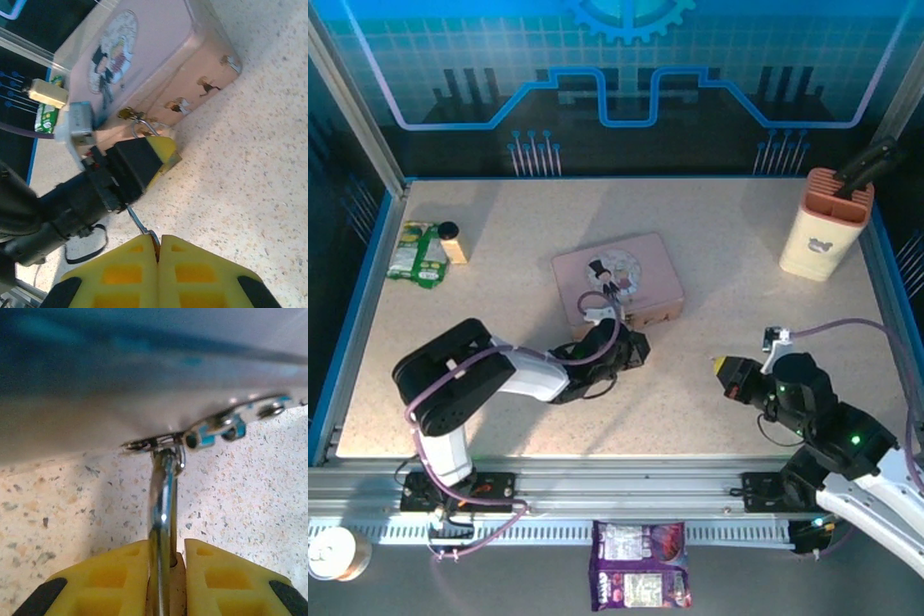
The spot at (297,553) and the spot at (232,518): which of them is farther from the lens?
spot at (297,553)
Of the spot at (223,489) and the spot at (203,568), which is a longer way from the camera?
spot at (223,489)
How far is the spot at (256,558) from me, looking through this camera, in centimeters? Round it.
16
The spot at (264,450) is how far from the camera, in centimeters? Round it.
19
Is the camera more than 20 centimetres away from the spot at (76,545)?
no
